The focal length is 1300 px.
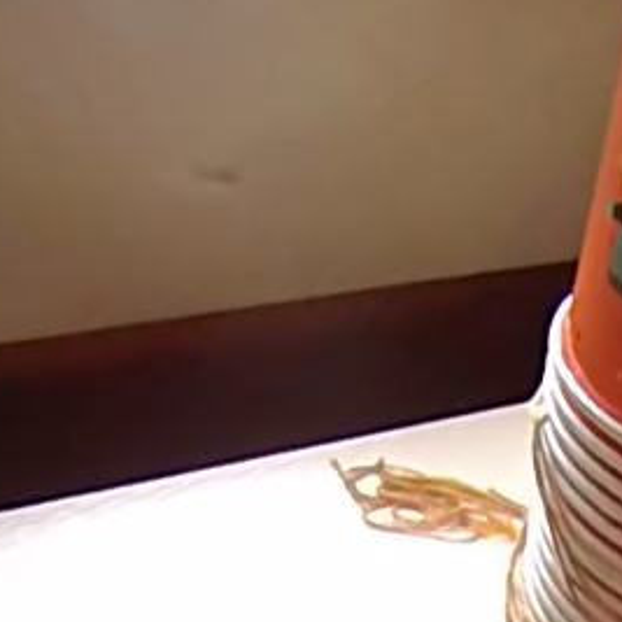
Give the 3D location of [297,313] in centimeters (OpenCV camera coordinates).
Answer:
(-1.0, 0.3, 103.8)

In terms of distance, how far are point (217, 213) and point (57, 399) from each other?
357 mm

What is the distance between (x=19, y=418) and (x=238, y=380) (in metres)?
0.160

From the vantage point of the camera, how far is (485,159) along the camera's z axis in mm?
1231

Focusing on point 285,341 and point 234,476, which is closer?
point 234,476

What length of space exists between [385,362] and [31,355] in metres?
0.269

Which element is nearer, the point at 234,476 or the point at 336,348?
the point at 234,476

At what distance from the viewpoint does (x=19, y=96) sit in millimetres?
1060

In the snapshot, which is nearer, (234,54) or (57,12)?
(57,12)

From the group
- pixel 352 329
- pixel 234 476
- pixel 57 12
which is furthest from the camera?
pixel 352 329

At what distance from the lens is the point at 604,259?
386 millimetres

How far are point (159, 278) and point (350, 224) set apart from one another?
0.210 meters

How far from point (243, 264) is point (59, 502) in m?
0.670

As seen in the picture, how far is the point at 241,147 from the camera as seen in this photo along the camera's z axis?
3.801 ft

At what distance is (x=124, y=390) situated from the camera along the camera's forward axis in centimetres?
99.4

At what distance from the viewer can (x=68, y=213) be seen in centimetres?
123.8

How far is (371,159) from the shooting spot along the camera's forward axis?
1203 millimetres

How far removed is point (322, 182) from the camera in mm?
1226

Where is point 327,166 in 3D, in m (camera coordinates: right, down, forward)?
(0.016, -0.129, 1.200)

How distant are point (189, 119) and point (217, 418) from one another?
259 millimetres

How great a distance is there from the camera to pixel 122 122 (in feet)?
3.627

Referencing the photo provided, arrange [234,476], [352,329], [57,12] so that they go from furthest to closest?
[352,329]
[57,12]
[234,476]

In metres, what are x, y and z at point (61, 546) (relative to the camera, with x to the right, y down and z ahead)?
(-0.125, 0.119, 0.661)
